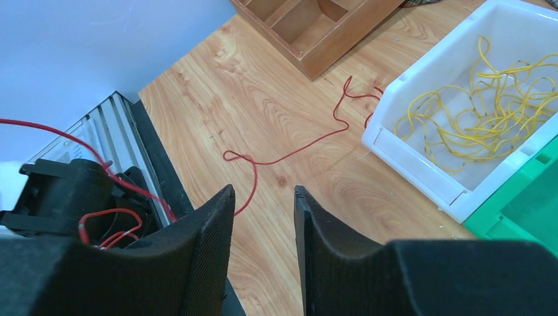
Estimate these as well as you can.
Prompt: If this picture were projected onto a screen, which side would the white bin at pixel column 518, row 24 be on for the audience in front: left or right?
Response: right

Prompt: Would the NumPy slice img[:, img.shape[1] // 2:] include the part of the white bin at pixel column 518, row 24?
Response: yes

